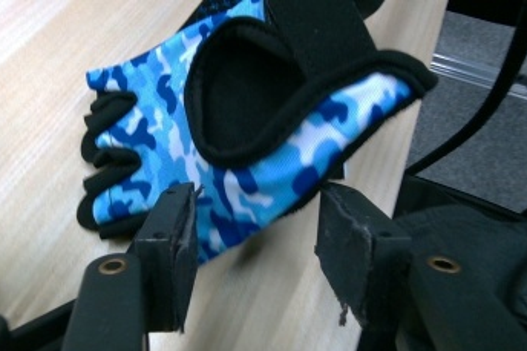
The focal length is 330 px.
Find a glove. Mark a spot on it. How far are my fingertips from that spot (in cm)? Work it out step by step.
Where the fingertips would meet: at (261, 206), depth ≈ 11.4 cm
Glove: at (241, 118), depth ≈ 9.5 cm
Ahead = object depth − fingertip depth = 9.5 − 11.4 = -1.9 cm
Right of the fingertips ≈ -0.7 cm
Down from the fingertips ≈ -2.6 cm
Total distance = √(ahead² + right² + down²) = √((-1.9)² + (-0.7)² + (-2.6)²) = 3.3 cm
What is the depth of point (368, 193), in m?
0.133
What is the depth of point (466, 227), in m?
0.215
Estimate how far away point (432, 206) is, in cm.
22.2
